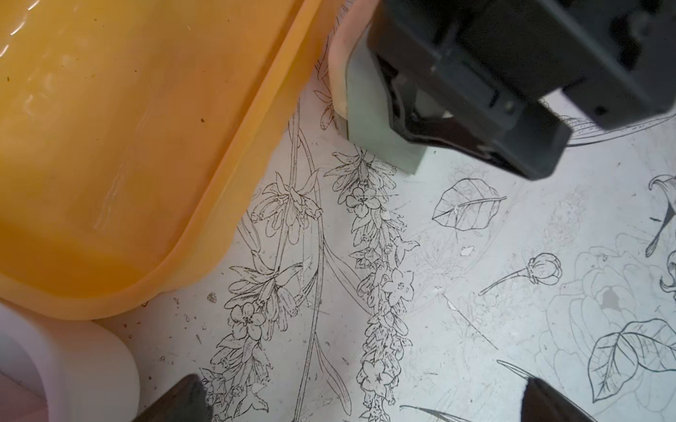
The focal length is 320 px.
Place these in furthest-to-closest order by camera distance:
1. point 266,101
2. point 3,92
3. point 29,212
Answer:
1. point 3,92
2. point 29,212
3. point 266,101

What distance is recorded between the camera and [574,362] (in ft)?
0.588

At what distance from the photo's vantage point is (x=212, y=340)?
20.1 centimetres

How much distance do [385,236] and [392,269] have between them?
0.066 ft

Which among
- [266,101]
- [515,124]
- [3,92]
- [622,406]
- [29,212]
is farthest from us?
[3,92]

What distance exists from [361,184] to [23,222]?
0.212m

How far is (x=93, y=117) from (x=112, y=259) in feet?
0.312

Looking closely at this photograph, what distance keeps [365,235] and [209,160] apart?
0.113 meters

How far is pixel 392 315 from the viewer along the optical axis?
7.66 inches

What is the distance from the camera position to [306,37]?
0.160m

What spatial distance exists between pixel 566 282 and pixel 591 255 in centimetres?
2.4

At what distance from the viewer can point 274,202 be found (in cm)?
21.7

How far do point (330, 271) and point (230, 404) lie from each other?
9.1 centimetres

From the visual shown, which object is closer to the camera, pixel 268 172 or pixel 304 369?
pixel 304 369

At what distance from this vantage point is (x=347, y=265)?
204 millimetres

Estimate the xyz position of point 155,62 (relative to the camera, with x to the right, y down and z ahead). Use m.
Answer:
(-0.128, -0.099, 0.242)

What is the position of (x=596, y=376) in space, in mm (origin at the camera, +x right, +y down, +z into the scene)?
(152, 91, 177)

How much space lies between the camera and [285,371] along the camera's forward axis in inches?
7.62

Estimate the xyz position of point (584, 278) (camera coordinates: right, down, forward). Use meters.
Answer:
(0.154, 0.040, 0.189)

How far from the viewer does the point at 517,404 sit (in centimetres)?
17.8

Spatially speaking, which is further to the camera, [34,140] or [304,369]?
[34,140]

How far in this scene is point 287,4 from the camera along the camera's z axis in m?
0.243

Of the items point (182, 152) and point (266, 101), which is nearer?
point (266, 101)
